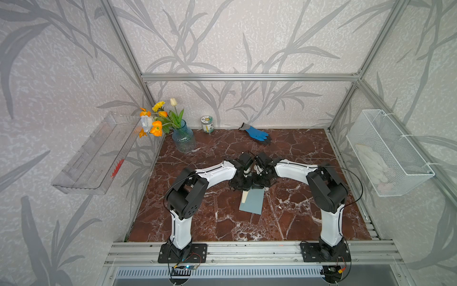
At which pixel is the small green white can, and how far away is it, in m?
(207, 125), 1.158 m
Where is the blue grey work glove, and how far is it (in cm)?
(254, 133), 117.6 cm
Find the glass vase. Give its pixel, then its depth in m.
(183, 137), 1.018 m
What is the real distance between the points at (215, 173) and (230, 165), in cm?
9.7
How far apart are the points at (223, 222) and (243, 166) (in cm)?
32.4
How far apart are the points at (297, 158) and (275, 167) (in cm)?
42.6
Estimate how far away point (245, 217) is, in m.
0.857
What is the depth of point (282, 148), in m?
1.122
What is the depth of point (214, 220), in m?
0.844
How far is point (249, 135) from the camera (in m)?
1.174
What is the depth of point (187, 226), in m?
0.592
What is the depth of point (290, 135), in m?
1.204
